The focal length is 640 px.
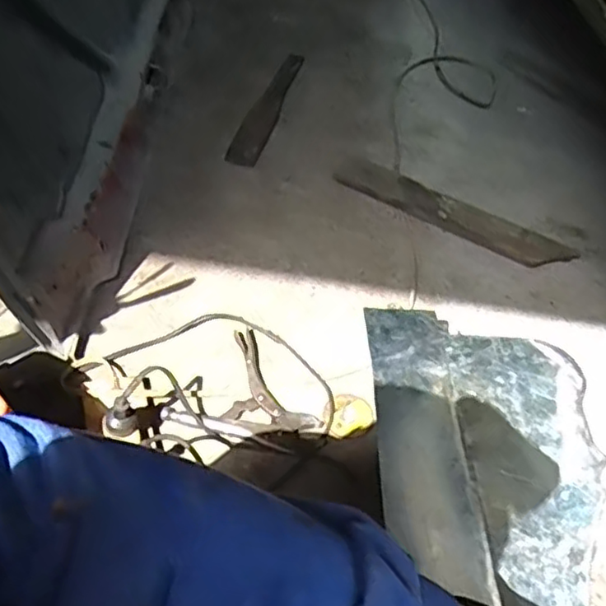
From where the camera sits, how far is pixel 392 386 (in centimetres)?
58.0

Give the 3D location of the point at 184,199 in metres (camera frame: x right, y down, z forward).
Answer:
(-0.210, -0.183, 1.128)

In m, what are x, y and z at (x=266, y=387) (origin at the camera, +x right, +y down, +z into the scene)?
(-0.051, 0.118, 0.894)

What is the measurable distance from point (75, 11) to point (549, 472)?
3.563 feet

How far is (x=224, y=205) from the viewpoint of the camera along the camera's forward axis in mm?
1129

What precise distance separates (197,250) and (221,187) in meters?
0.153

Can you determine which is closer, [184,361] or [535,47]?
[184,361]

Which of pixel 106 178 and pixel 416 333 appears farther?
pixel 106 178

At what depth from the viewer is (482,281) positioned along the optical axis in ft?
3.605

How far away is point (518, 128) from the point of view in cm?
137.0

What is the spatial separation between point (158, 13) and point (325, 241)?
0.634 metres

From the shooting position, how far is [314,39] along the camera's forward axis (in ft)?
5.215

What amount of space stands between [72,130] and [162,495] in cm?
89.6

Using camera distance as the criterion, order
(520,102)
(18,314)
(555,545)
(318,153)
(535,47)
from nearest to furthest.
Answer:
(555,545) → (18,314) → (318,153) → (520,102) → (535,47)

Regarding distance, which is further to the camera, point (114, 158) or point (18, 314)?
point (114, 158)

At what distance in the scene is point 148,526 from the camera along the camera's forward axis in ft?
0.879

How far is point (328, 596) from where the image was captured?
0.999ft

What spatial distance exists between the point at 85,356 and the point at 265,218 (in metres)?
0.397

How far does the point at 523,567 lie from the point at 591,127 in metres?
1.156

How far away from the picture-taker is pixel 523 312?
106.5cm

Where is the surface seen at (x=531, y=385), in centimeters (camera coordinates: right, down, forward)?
(21.0, 7.6, 58.8)

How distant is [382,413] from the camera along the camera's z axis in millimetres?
568

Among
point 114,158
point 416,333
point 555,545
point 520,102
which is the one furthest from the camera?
point 520,102
